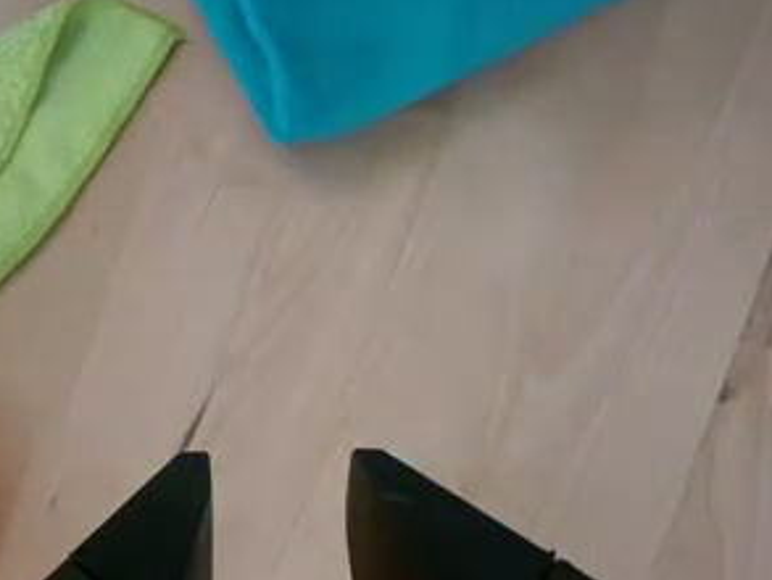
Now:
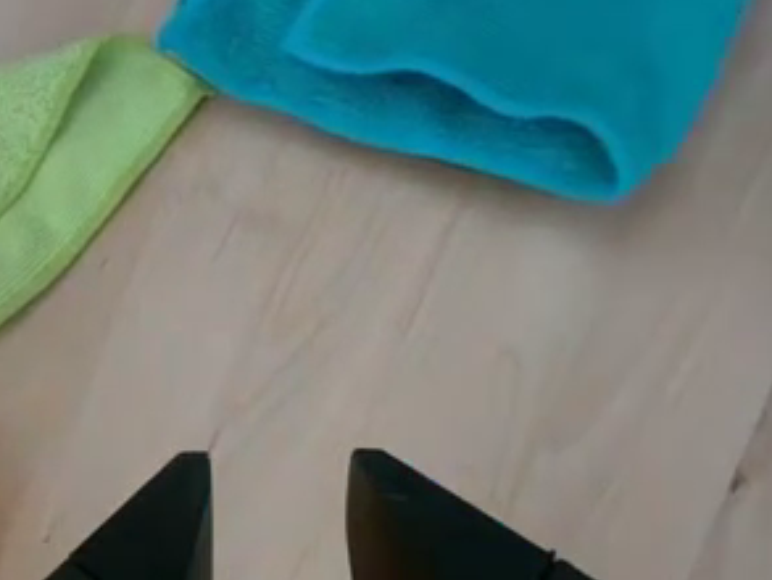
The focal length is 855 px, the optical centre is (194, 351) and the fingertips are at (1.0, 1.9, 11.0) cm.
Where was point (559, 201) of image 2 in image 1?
[533, 130]
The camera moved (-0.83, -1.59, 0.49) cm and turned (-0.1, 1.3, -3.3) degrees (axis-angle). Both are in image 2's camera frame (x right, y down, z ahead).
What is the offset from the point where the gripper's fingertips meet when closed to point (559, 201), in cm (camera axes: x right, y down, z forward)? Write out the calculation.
Match in image 1: (533, 130)
Lens distortion: small
Corrected for the turn = (533, 130) rotated by (0.1, -1.3, 3.3) degrees = (523, 150)
Shift in y = 150 - 201 = -51 px
Pixels from centre = 150 - 351 = -201 px
Depth = (focal length · move down - pixels from centre · move ahead) / shift = (855 · (-1.59) - (-201) · 0.49) / (-51) = (-1359.45 - (-98.49)) / (-51) = -1260.96 / (-51) = 24.7 cm
Right of the camera = (x - centre x) · depth / focal length = (559 - 194) · 24.7 / 855 = 10.5 cm
Down from the camera = (y - centre y) · depth / focal length = (201 - 351) · 24.7 / 855 = -4.3 cm
Offset = (right, down, depth) - fingertips = (10.5, -4.3, 24.7) - (1.0, 1.9, 11.0) = (9.5, -6.2, 13.7) cm
Is that point where the fingertips would close? no
